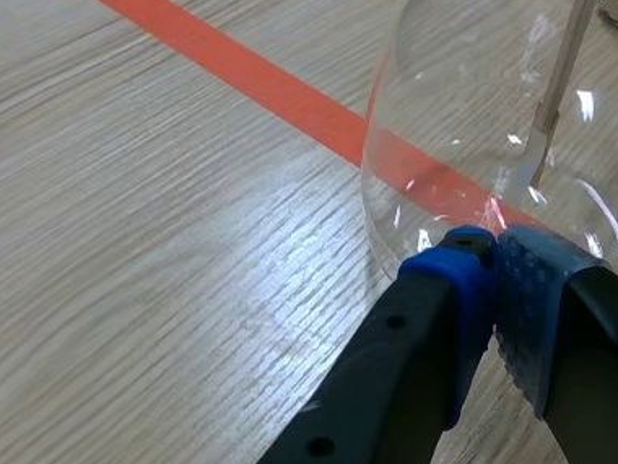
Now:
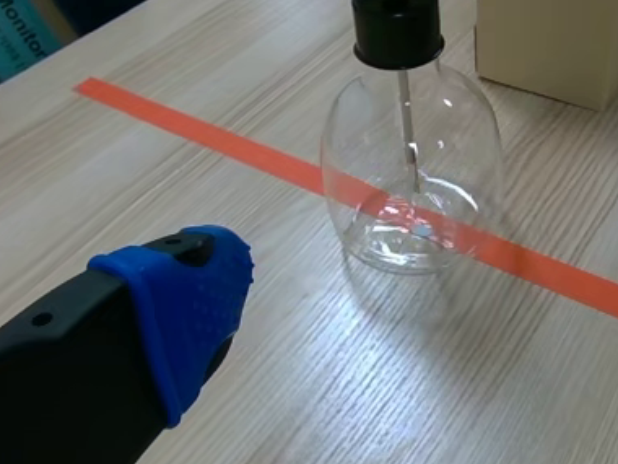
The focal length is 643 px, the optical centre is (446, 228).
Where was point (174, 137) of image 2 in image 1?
[98, 7]
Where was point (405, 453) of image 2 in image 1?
out of view
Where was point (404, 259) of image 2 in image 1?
hidden
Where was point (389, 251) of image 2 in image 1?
hidden
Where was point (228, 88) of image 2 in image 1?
out of view
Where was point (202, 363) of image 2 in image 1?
on the gripper
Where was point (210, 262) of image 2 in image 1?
on the gripper
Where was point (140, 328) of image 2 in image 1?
on the gripper
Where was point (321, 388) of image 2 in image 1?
out of view
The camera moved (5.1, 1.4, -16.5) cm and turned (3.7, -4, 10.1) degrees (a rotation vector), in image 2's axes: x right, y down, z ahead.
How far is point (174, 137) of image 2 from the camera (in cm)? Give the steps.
Same point in image 1: (98, 7)
Lens distortion: small
With the camera's turn undone = (98, 7) rotated by (-3.7, 4, -10.1) degrees = (131, 116)
Parallax in x = 131 − 174 = -43 px
Pixels from centre = 131 − 446 = -315 px
Depth = (focal length × move right − pixels from centre × move ahead) / parallax = (643 × 5.1 − (-315) × (-16.5)) / (-43) = (3279.3 − 5197.5) / (-43) = -1918.2 / (-43) = 44.6 cm
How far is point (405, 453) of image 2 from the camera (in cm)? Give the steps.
Same point in image 1: out of view, so can't triangulate
Estimated depth ≈ 27.6 cm
